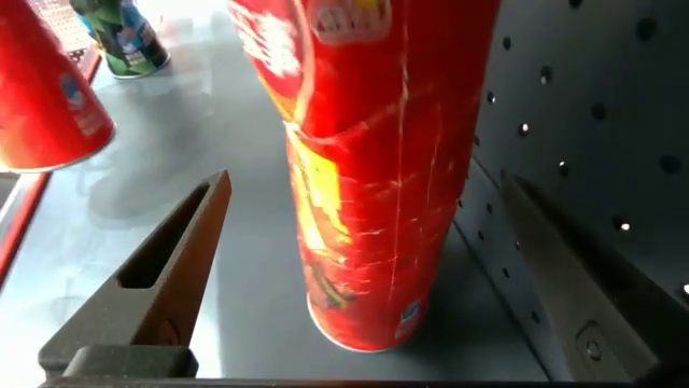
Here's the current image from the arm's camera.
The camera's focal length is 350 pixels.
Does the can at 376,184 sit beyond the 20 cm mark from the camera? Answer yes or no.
No
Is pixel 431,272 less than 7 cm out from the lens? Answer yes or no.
No
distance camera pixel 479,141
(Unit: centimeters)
16.9 cm
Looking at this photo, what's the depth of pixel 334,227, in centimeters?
9.8 cm
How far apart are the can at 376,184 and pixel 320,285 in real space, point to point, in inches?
2.6 in
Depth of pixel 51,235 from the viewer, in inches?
9.8 in
